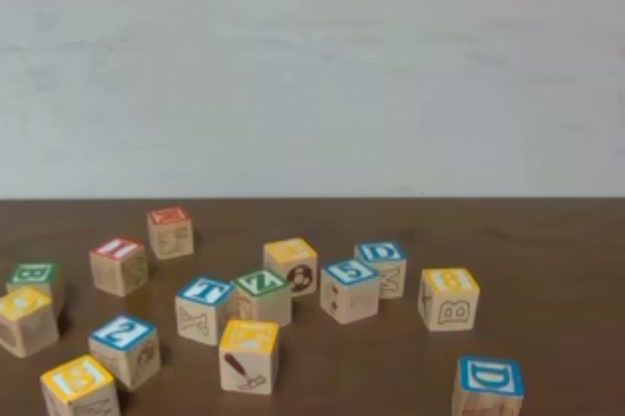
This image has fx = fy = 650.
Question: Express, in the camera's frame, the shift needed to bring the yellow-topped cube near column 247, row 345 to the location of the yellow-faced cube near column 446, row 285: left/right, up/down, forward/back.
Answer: 0.129 metres to the right, 0.035 metres up and 0.051 metres forward

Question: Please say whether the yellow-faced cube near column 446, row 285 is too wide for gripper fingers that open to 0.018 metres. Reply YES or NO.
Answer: YES

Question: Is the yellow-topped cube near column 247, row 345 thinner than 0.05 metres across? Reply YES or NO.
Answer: YES

